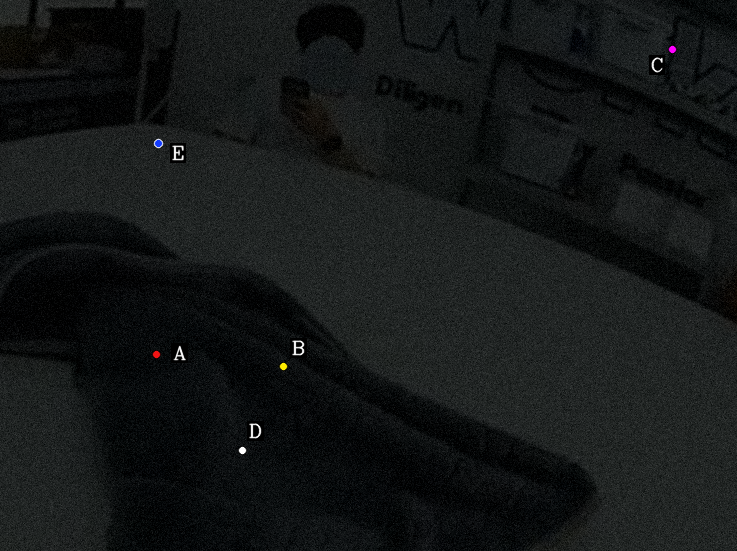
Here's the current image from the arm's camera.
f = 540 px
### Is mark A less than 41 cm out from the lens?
Yes.

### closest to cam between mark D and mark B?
mark D

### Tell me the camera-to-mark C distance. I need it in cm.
221.9

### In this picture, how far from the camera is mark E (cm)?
102.2

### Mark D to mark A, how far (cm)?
8.2

